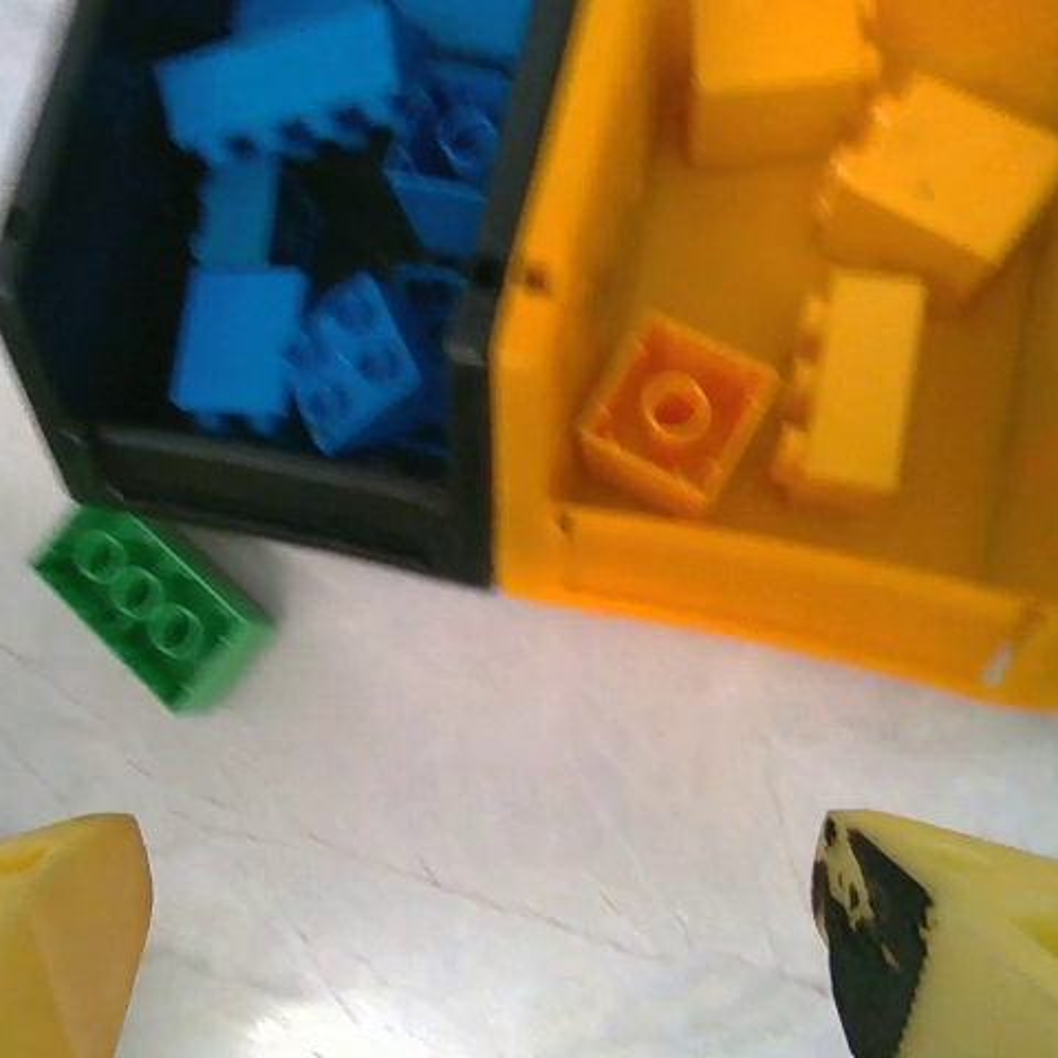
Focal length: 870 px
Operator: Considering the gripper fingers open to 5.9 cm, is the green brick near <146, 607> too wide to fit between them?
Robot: no
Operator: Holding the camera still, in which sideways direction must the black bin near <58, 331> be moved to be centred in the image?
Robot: right
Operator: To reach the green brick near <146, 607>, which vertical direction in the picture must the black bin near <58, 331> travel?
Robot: down
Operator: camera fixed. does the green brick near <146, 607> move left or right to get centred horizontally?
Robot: right
